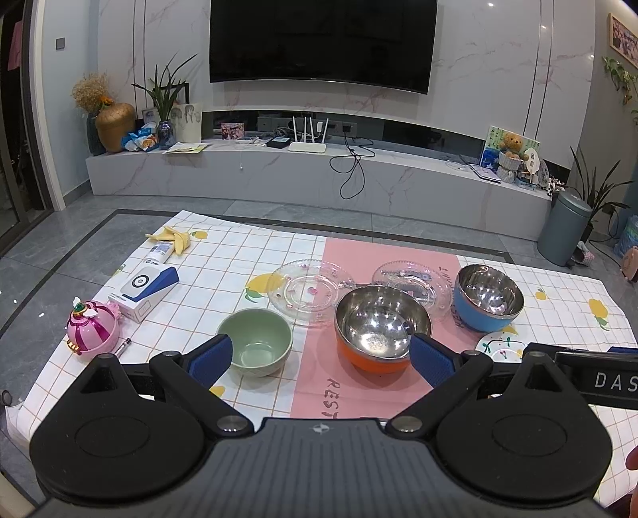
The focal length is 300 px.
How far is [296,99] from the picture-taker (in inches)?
59.81

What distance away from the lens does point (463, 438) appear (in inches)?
1.97

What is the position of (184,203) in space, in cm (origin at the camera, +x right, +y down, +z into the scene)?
(-81.1, -38.4, 163.2)

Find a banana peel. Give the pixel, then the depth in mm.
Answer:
[174,237], 574 mm

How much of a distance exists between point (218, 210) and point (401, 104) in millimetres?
1195

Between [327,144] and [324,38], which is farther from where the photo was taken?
[327,144]

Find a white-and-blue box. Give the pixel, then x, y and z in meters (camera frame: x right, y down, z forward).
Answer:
[144, 289], at (-0.294, 0.037, 0.436)

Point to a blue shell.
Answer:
[489, 297]

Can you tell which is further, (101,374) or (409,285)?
(409,285)

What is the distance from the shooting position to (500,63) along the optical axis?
117.3 cm

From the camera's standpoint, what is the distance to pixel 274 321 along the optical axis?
39.5 centimetres

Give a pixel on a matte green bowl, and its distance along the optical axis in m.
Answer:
(255,342), 0.404 m

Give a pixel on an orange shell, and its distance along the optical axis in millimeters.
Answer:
(381, 327), 406 millimeters

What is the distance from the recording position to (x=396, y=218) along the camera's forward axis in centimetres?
160.7

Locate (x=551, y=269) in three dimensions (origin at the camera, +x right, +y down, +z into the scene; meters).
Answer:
(1.315, 0.010, 1.318)

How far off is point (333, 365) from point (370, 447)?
1.168 feet

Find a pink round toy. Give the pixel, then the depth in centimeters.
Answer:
(92, 331), 32.8 centimeters

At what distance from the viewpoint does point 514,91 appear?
125.5 cm

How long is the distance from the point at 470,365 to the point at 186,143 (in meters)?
1.950

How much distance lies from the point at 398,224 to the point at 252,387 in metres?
1.348

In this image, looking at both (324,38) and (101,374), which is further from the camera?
(324,38)

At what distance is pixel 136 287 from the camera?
43.8 cm

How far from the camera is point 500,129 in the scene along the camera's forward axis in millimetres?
1402
